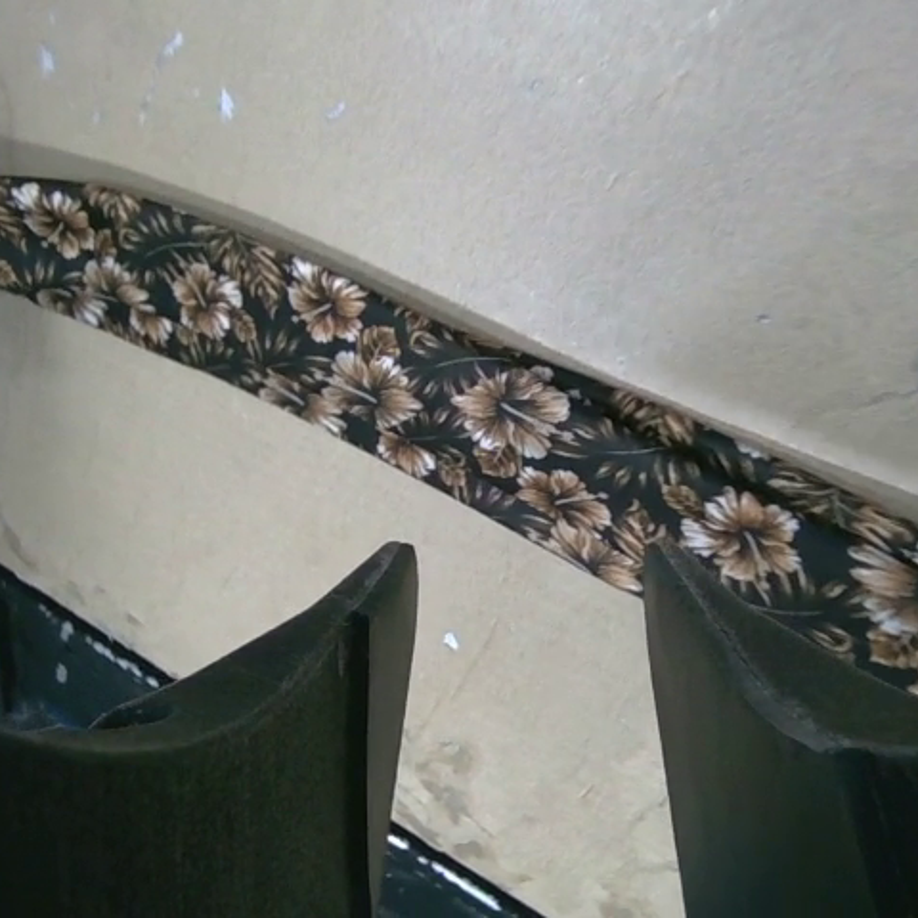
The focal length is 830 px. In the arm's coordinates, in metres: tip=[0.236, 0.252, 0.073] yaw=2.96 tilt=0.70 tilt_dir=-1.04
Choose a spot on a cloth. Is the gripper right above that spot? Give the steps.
Cloth: at (574, 459)
Where the gripper would land: (638, 463)
Offset right in the image ≈ -0.016 m
Offset up in the image ≈ -0.001 m
Image right, in the arm's axes = (cos(yaw), sin(yaw)) = (cos(2.96), sin(2.96)) = (-0.984, 0.181)
Image up, in the arm's axes = (-sin(yaw), cos(yaw)) = (-0.181, -0.984)
Move = offset right × image right + offset up × image up = -0.016 × (-0.984, 0.181) + (-0.001) × (-0.181, -0.984) = (0.016, -0.002) m
Goal = tip + move = (0.236, 0.252) + (0.016, -0.002) = (0.252, 0.250) m
Length of the move = √(0.016² + (-0.002)²) = 0.016 m
Lined up (within 0.02 m)? 0.016 < 0.02, so yes
